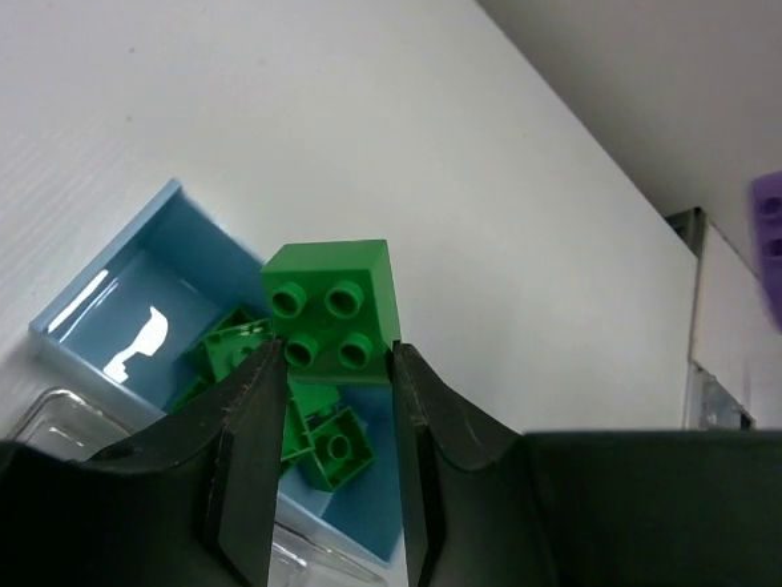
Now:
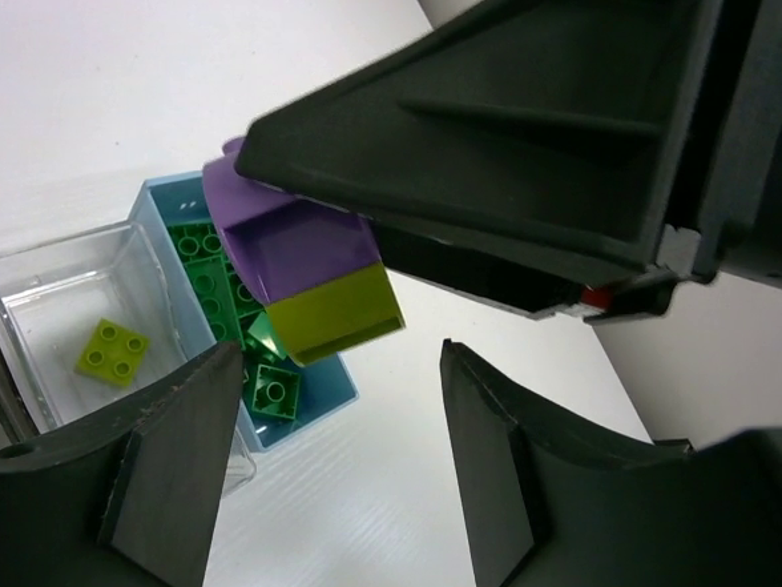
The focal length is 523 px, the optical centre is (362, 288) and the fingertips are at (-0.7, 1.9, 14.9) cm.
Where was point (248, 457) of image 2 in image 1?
[373, 578]
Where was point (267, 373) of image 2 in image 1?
[324, 427]
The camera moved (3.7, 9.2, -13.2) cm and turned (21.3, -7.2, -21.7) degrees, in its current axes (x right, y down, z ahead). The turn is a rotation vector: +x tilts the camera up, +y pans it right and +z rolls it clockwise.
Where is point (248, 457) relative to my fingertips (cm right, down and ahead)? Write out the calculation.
In image 1: (373, 578)
Lens distortion: small
Without the rotation = (373, 578) rotated by (-21.3, 7.2, 21.7) degrees = (261, 899)
Disparity in y = 899 - 457 = 442 px
Pixels from centre = 899 - 288 = 611 px
Depth = (focal length × move down - pixels from centre × move ahead) / disparity = (523 × 9.2 - 611 × (-13.2)) / 442 = (4811.6 - (-8065.2)) / 442 = 12876.8 / 442 = 29.1 cm
Right of the camera = (x - centre x) × depth / focal length = (248 - 362) × 29.1 / 523 = -6.3 cm
Down from the camera = (y - centre y) × depth / focal length = (457 - 288) × 29.1 / 523 = 9.4 cm
From the fingertips = (right, down, depth) - fingertips = (-6.3, 9.4, 29.1) - (-0.7, 1.9, 14.9) = (-5.6, 7.5, 14.2) cm
Would closing now pinch that exact spot? no
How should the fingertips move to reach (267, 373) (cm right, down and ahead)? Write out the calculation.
In image 1: (324, 427)
Lens distortion: small
Without the rotation = (324, 427) rotated by (-21.3, 7.2, 21.7) degrees = (289, 646)
Disparity in y = 646 - 373 = 273 px
Pixels from centre = 646 - 288 = 358 px
Depth = (focal length × move down - pixels from centre × move ahead) / disparity = (523 × 9.2 - 358 × (-13.2)) / 273 = (4811.6 - (-4725.6)) / 273 = 9537.2 / 273 = 34.9 cm
Right of the camera = (x - centre x) × depth / focal length = (267 - 362) × 34.9 / 523 = -6.3 cm
Down from the camera = (y - centre y) × depth / focal length = (373 - 288) × 34.9 / 523 = 5.7 cm
From the fingertips = (right, down, depth) - fingertips = (-6.3, 5.7, 34.9) - (-0.7, 1.9, 14.9) = (-5.6, 3.8, 20.0) cm
Would closing now pinch that exact spot? no
